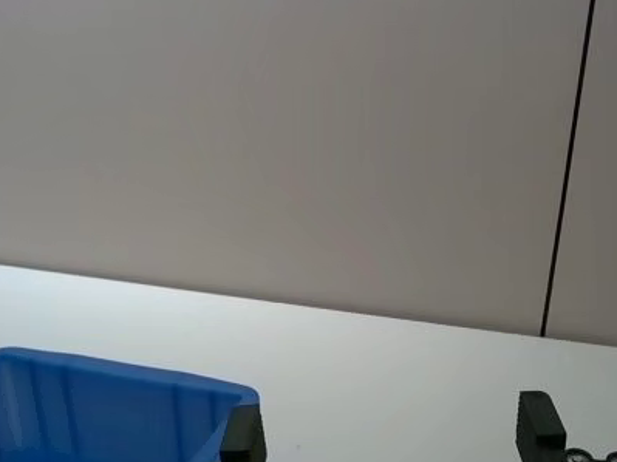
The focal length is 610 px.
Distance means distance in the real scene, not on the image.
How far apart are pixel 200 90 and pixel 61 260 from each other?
0.26 m

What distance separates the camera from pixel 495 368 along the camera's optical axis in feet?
1.65

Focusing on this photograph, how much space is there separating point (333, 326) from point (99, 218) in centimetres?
27.8

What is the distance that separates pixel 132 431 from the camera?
0.38 metres

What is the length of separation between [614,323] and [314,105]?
0.34 meters

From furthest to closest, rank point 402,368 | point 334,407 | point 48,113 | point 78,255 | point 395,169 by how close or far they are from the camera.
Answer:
point 78,255
point 48,113
point 395,169
point 402,368
point 334,407

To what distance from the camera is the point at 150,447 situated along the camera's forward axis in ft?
1.24

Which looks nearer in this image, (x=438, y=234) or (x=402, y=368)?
(x=402, y=368)

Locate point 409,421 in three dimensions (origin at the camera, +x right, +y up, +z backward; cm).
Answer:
(7.4, -14.1, -43.9)

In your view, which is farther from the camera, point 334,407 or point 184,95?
point 184,95

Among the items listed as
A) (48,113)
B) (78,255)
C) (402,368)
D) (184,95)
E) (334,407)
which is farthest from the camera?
(78,255)

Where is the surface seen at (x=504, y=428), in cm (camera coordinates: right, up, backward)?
(14.3, -14.5, -42.6)

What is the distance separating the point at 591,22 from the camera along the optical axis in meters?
0.48

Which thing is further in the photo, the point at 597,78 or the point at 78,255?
the point at 78,255

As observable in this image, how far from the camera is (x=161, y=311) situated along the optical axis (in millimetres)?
609

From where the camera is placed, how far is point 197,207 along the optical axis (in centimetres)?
63.2

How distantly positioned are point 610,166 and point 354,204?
0.755 feet

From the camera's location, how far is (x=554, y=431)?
144 mm

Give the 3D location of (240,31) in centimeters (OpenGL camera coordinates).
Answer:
(-6.0, 17.8, -56.3)

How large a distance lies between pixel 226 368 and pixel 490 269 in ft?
0.84

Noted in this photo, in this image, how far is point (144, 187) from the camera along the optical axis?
64.1 cm

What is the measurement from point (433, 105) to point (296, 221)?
17.4 cm

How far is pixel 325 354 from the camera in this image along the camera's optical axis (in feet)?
1.74
